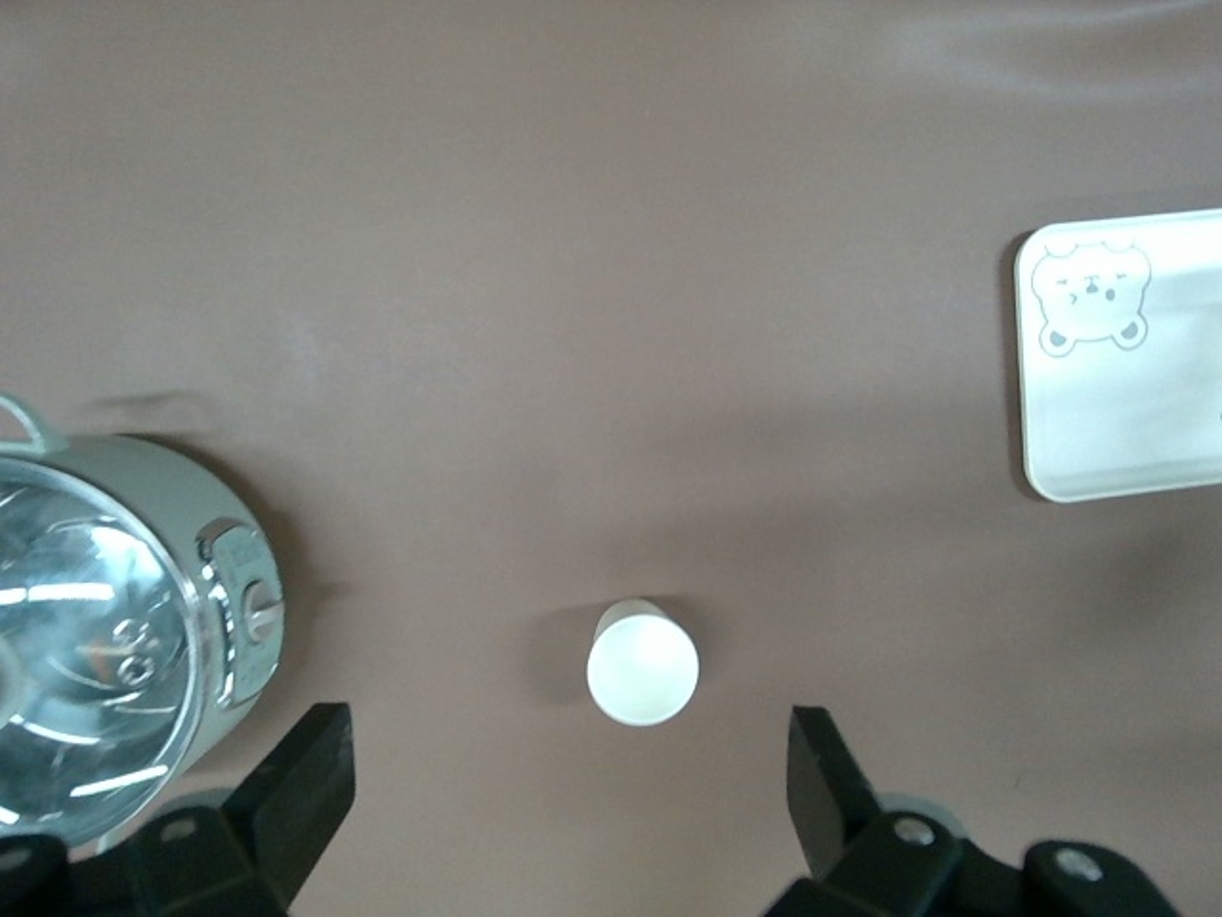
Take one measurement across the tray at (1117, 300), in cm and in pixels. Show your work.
Actual size ≈ 22.2 cm
Edge pixels: (1116, 221), (1130, 493)
Size in the image = √((1130 - 1116)² + (493 - 221)²) = 272 px
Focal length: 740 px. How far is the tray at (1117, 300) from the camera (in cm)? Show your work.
Depth = focal length × actual size / size in the image = 740 × 22.2 / 272 = 60.4 cm
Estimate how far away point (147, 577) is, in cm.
48.8
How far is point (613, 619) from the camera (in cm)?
53.3
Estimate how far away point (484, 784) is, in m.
0.59
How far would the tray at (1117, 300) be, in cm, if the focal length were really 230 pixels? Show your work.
Depth = focal length × actual size / size in the image = 230 × 22.2 / 272 = 18.8 cm
